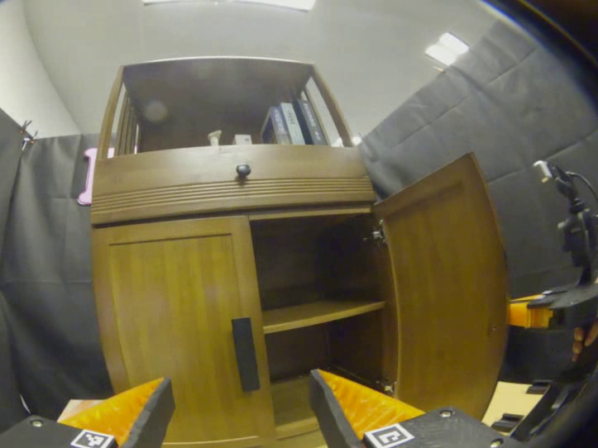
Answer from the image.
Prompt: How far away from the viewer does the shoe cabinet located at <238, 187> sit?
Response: Roughly 0.426 m from the viewpoint.

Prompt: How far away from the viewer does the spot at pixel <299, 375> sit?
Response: Roughly 0.672 m from the viewpoint.

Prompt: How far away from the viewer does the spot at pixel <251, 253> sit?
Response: Roughly 0.404 m from the viewpoint.

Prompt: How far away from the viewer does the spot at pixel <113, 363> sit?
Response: Roughly 0.263 m from the viewpoint.

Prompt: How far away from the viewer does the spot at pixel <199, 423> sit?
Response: Roughly 0.290 m from the viewpoint.

